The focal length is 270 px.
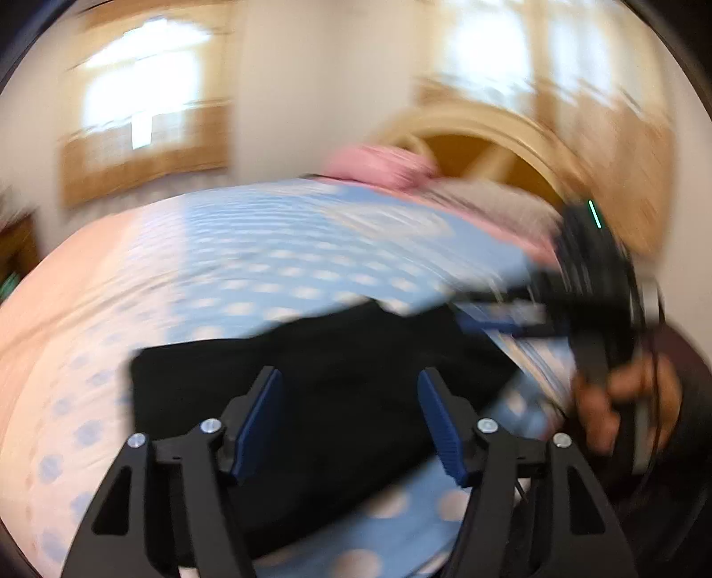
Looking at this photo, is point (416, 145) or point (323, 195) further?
point (416, 145)

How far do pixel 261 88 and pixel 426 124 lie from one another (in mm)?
1408

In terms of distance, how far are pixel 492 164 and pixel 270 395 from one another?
56.01 inches

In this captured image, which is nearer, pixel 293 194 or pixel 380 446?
pixel 380 446

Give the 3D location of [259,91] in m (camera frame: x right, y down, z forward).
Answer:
(-0.718, -1.743, 1.640)

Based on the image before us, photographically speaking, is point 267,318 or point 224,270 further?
point 224,270

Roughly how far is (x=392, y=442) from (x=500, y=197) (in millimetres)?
1020

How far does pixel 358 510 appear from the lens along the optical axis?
0.441 feet

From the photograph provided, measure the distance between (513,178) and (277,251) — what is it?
116.6 cm

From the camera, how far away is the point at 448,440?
0.074m

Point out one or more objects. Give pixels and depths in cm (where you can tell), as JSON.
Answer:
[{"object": "black pants", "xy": [337, 378]}, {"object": "wooden headboard", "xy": [489, 150], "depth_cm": 105.7}]

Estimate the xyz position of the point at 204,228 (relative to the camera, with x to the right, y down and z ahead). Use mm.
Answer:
(-367, -194, 612)

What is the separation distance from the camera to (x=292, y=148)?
2.060m

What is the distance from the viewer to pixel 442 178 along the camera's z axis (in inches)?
52.90

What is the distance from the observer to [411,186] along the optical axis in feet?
3.951

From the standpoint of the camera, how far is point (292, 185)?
1.248 meters

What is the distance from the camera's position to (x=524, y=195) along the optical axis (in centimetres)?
85.6

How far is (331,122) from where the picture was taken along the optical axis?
2060 mm
